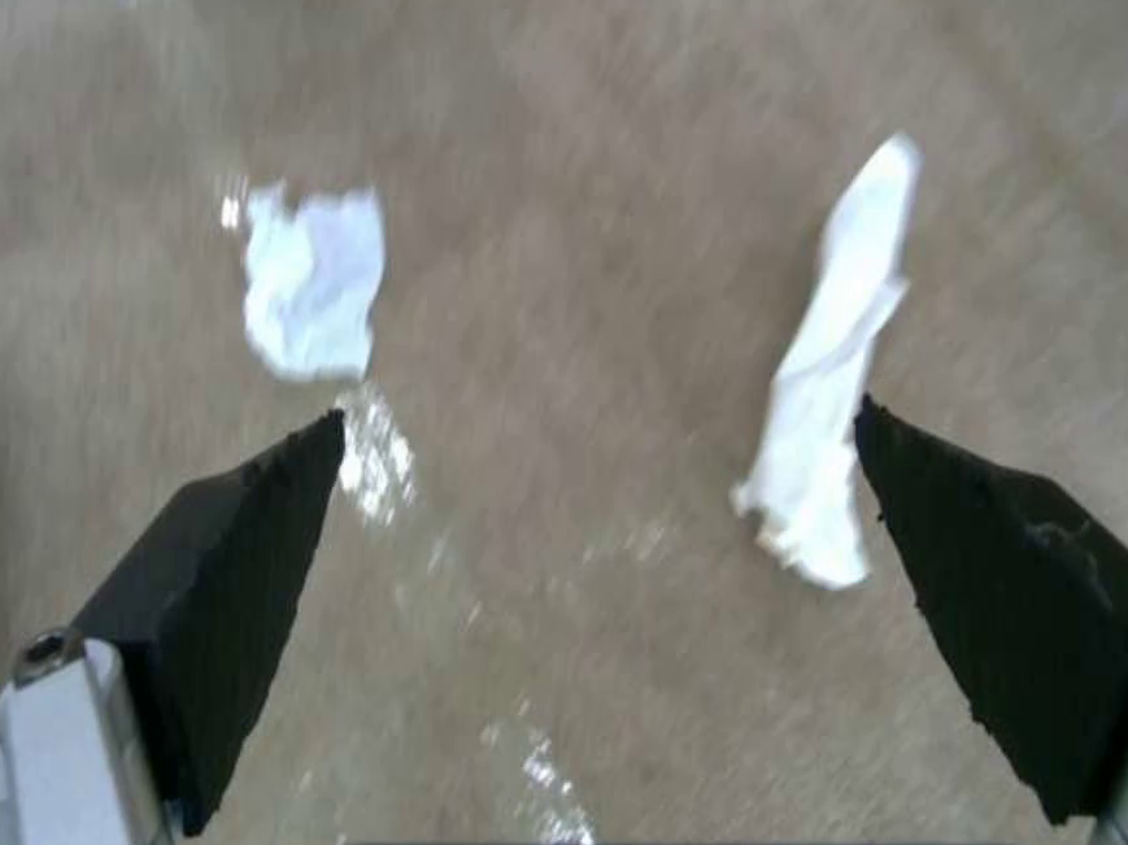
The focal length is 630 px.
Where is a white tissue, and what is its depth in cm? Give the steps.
Location: (316, 261)
Edge pixels: (248, 281), (379, 283)
Apparent span = √((379 - 248)² + (283 - 281)²) = 131 px
True span ≈ 8.4 cm
Depth = focal length · true span / apparent span = 630 · 8.4 / 131 = 40.4 cm
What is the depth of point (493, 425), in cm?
40.5
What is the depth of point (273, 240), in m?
0.412
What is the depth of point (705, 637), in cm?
38.9
